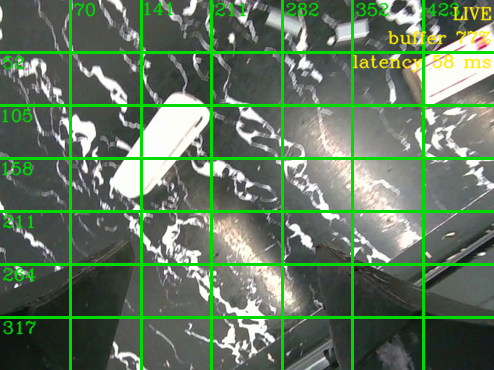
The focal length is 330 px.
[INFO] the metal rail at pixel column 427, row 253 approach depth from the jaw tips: 3.4 inches
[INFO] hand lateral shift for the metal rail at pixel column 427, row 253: right 7.6 inches
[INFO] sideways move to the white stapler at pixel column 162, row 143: left 2.1 inches
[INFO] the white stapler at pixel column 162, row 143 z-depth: 10.8 inches
